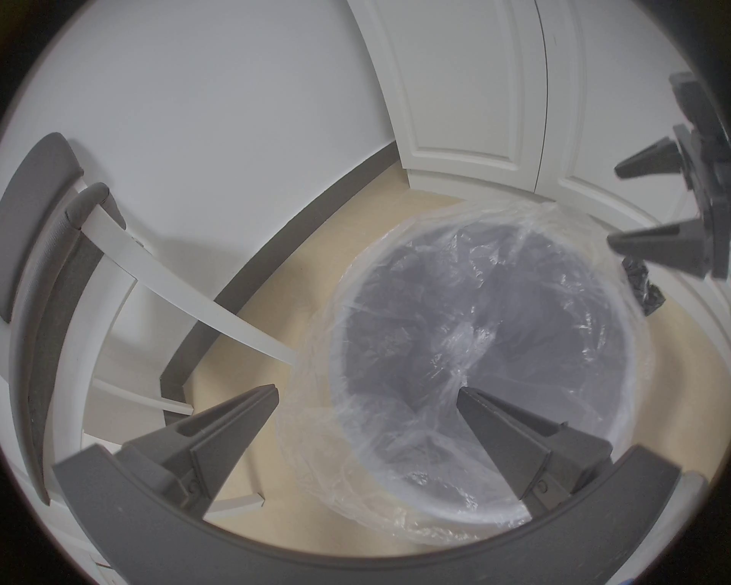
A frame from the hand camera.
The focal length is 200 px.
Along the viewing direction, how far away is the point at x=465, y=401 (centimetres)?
7.8 cm
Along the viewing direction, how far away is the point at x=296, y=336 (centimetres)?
46.2 cm
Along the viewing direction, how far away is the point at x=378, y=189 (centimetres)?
71.5 cm
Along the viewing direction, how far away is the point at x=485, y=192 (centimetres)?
46.1 cm
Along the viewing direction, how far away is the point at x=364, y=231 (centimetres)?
59.5 cm
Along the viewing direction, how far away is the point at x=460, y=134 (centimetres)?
36.9 cm
